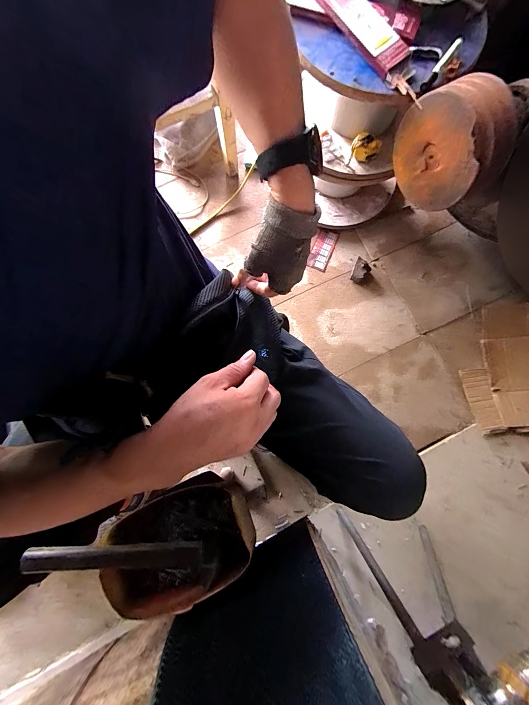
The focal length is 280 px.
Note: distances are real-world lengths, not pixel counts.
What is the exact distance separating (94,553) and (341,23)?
103.7 centimetres

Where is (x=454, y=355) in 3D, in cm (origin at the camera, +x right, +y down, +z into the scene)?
(59.9, 1.1, 87.6)

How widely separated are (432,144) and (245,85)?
0.488 meters

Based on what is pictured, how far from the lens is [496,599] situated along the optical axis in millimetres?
714

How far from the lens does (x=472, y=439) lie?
82.6 centimetres

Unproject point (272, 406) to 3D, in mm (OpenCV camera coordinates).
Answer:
(9, 58, 299)

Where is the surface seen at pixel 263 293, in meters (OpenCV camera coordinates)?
(-0.001, -0.089, 0.416)

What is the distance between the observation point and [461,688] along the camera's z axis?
36.9 cm

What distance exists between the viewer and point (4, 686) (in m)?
0.722

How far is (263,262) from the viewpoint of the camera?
0.349 metres

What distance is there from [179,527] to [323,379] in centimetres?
30.0

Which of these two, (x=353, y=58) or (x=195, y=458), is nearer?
(x=195, y=458)

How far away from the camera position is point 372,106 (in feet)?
2.362

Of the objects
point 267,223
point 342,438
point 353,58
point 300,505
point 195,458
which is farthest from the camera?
point 300,505

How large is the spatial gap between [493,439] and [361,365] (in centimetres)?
43.3

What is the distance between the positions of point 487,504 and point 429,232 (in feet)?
2.846

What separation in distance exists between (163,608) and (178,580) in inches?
1.25

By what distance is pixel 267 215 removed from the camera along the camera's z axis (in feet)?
1.054

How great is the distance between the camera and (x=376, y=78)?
1.827ft

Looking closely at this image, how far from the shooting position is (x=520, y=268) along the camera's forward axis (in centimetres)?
89.3

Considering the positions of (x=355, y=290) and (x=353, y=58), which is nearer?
(x=353, y=58)

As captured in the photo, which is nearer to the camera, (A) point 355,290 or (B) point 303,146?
(B) point 303,146

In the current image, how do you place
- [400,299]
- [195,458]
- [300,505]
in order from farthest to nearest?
[400,299]
[300,505]
[195,458]
